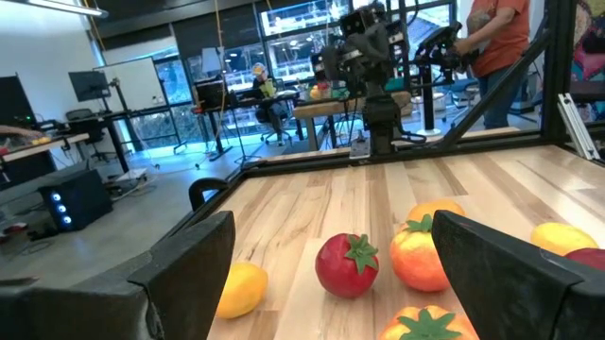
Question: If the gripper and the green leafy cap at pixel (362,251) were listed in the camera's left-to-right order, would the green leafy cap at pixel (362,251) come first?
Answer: no

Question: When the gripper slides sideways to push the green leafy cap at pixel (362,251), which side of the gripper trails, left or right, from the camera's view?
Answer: left

